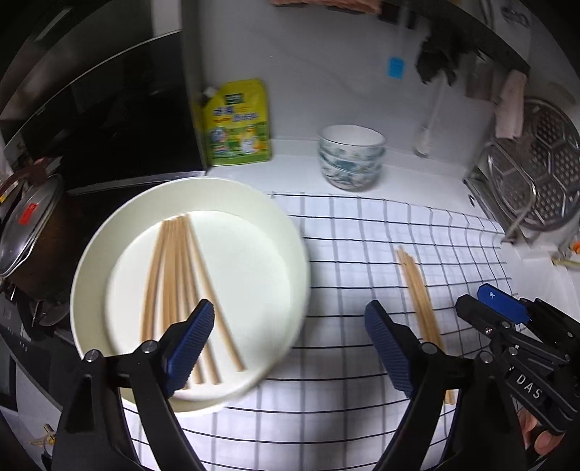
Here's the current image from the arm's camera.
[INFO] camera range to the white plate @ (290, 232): 24 centimetres
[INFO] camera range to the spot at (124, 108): 27 centimetres
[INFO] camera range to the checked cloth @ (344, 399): 20 centimetres
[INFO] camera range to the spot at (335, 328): 25 centimetres
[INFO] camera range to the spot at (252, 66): 31 centimetres
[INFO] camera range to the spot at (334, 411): 19 centimetres
